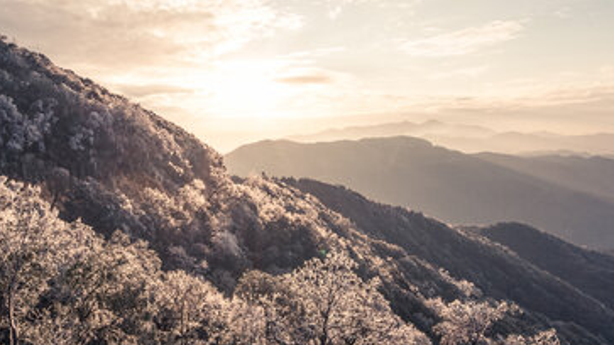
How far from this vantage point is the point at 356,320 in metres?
27.0

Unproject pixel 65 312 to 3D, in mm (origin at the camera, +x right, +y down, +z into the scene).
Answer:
(-12495, 7287, 25167)

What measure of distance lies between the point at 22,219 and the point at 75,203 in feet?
189

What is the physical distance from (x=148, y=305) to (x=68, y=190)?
179ft

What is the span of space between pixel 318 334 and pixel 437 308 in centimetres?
747

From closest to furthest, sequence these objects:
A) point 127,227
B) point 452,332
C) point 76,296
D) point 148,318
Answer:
point 452,332
point 76,296
point 148,318
point 127,227

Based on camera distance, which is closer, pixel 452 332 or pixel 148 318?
pixel 452 332

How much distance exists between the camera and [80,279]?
91.8 feet

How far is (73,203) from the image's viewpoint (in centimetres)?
7670

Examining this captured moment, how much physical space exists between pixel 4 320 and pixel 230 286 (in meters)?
48.3

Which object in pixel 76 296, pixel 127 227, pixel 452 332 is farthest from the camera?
pixel 127 227

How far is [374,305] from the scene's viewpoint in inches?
1256

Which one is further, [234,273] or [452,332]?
[234,273]

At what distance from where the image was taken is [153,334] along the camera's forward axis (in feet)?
104

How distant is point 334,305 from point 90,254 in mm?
15433

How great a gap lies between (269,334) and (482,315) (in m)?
11.3

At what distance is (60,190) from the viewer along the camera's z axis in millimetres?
78549

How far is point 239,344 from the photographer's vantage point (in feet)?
95.7

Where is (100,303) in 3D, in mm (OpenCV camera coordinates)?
(-12773, 8210, 30163)

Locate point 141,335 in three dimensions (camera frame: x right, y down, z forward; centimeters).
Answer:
(-1073, 1067, 3134)

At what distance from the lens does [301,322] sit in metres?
26.8

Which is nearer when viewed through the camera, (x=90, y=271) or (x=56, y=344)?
(x=56, y=344)

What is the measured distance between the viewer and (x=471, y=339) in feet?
73.7
